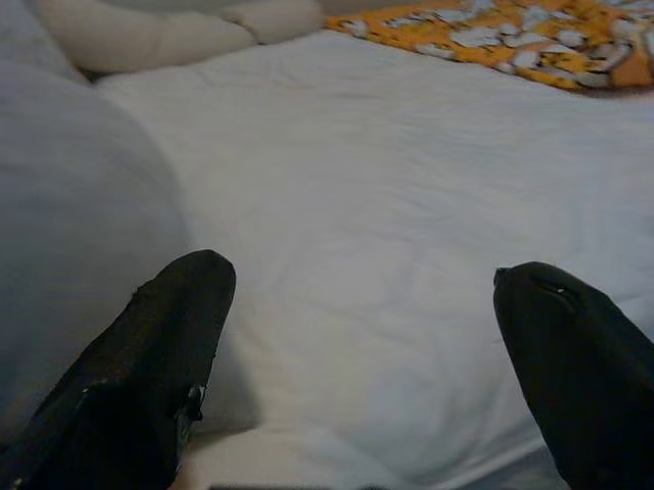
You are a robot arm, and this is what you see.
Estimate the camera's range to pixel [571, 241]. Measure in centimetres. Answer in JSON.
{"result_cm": 40.8}
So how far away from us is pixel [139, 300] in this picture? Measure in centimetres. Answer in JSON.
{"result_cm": 7.6}
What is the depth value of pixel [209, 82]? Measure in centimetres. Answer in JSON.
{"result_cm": 92.3}
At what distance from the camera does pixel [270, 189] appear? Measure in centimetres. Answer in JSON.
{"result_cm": 52.3}
